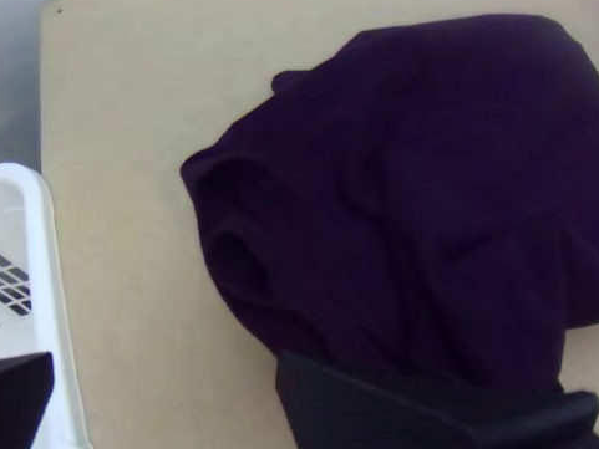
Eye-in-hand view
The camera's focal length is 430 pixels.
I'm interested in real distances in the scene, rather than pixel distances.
Could you work out the distance between the point at (140, 180) and the point at (222, 101)?
roughly 8.5 cm
Estimate how far from the lens the point at (9, 347) is.
roughly 44.1 cm
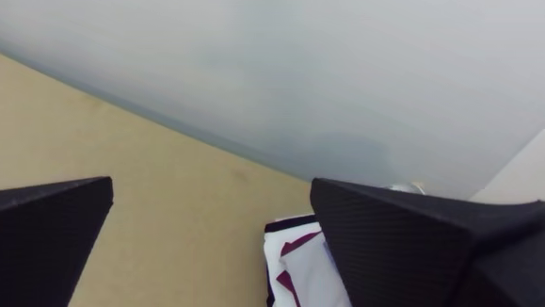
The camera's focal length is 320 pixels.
Could you work out the distance between the point at (269, 237) and the point at (462, 144)?
roughly 45.6 cm
Estimate how far from the lens the point at (462, 144) is.
roughly 60.2 cm
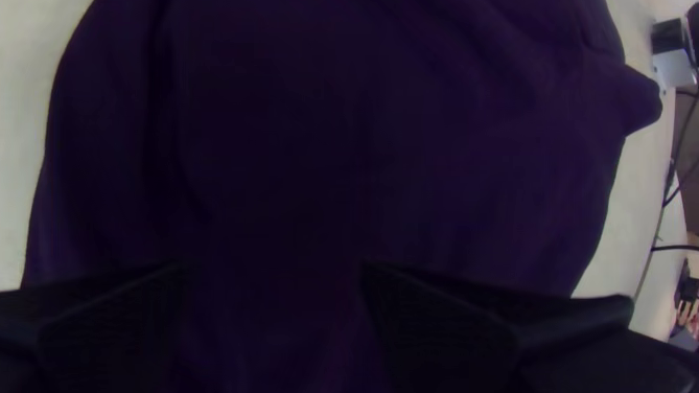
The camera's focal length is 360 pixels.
Could you work out the distance between the point at (29, 207) and the point at (68, 36)?
roughly 8.4 cm
Estimate how far from the lens the point at (56, 141) is.
roughly 10.9 cm
